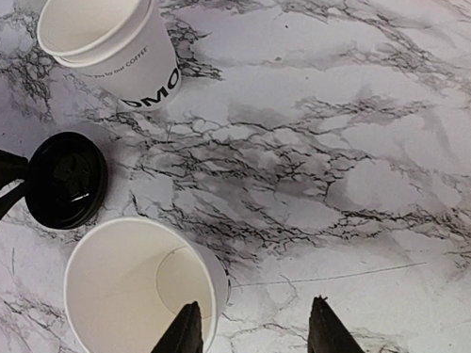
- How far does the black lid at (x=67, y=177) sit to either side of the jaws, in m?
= 0.173 to the left
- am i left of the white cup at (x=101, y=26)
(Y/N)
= N
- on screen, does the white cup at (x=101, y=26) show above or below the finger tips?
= above
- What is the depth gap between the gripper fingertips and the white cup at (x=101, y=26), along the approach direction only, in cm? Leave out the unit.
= 19.3
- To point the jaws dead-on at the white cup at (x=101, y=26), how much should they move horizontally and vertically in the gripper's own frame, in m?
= 0.122 to the left and 0.079 up
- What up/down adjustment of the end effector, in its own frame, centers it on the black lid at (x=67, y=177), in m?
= 0.051 down
